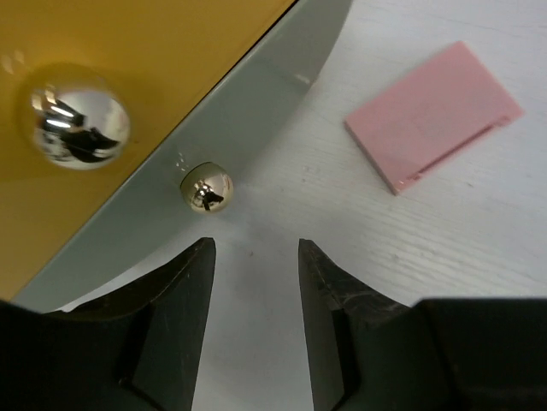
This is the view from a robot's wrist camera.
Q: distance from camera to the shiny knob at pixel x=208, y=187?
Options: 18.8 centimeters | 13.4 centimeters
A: 13.4 centimeters
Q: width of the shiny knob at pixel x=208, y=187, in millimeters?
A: 20 millimeters
